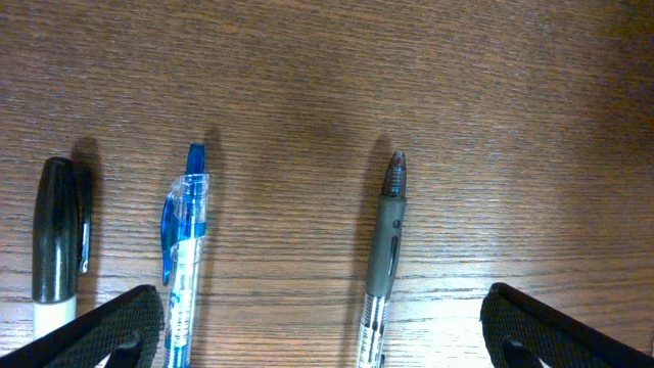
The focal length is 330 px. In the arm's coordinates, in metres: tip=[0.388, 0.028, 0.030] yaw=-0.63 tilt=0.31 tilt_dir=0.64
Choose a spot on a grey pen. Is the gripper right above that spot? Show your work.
Grey pen: pixel (388, 240)
Where the gripper would land: (316, 252)
Gap right in the picture ~ 0.027 m
Gap up in the picture ~ 0.007 m
Picture right, in the arm's axes = (cos(yaw), sin(yaw)) = (cos(-0.63), sin(-0.63)) = (0.808, -0.589)
Picture up, in the arm's axes = (-sin(yaw), cos(yaw)) = (0.589, 0.808)
Move = gap right * picture right + gap up * picture up = 0.027 * (0.808, -0.589) + 0.007 * (0.589, 0.808) = (0.026, -0.010) m
Target = tip + move = (0.388, 0.028) + (0.026, -0.010) = (0.414, 0.018) m
Length of the move = sqrt(0.026**2 + (-0.010)**2) = 0.028 m
Lined up (within 0.02 m)? 0.028 >= 0.02, so no
